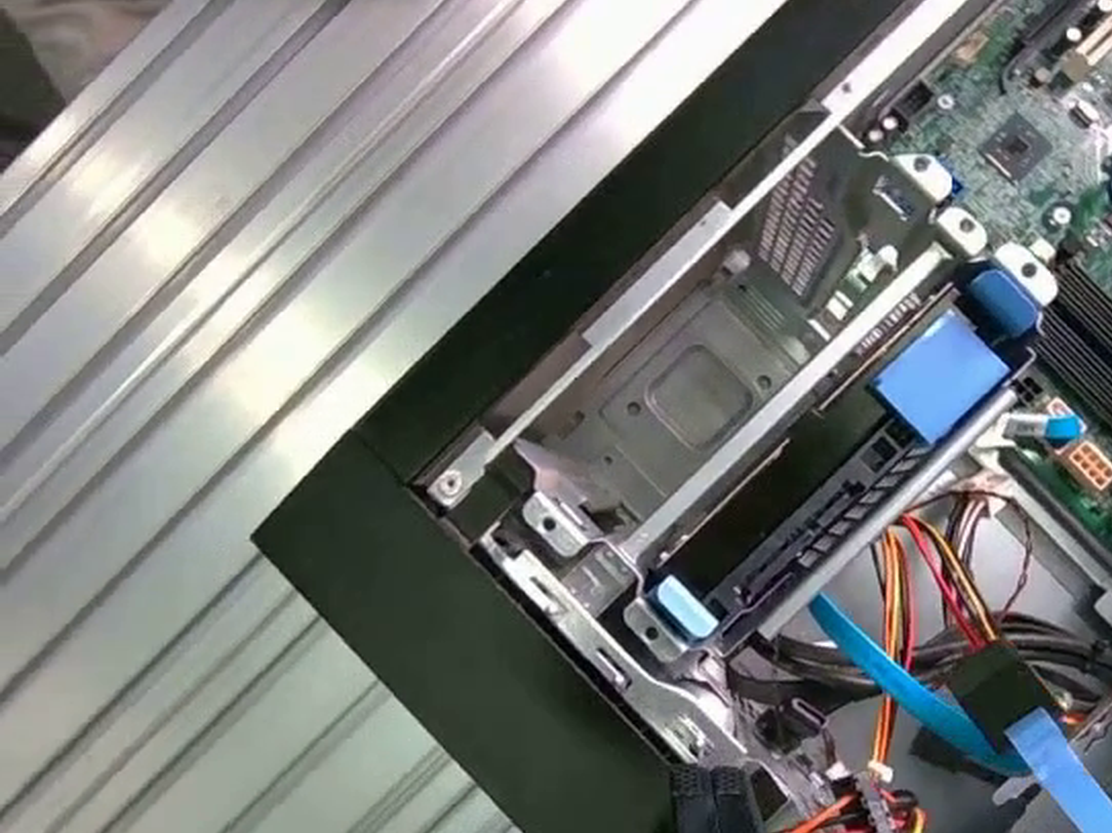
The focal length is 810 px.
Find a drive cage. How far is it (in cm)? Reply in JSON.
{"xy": [698, 394], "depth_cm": 34.8}
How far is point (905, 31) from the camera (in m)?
0.183
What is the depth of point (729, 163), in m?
0.180
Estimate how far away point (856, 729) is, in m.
0.343
